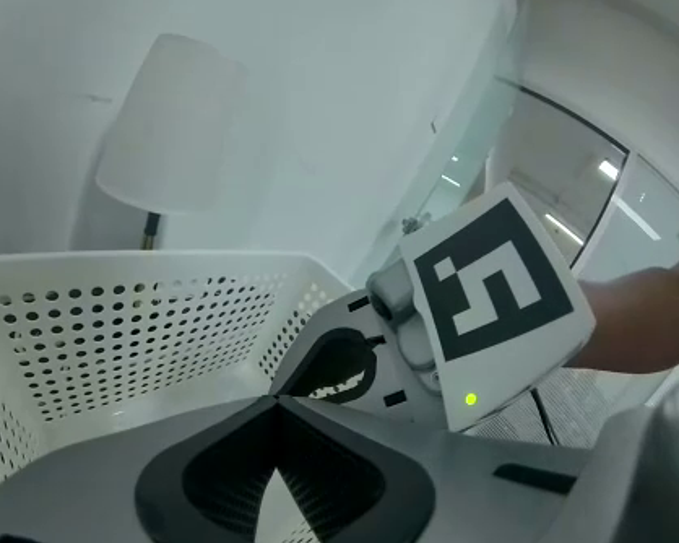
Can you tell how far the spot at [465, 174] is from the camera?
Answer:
54.7 inches.
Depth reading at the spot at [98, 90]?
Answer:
7.1 inches.
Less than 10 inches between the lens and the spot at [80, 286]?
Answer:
Yes.
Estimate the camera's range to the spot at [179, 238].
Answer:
16.7 inches.
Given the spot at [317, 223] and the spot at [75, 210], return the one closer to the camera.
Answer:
The spot at [75, 210].
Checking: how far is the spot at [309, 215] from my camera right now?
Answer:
28.1 inches.
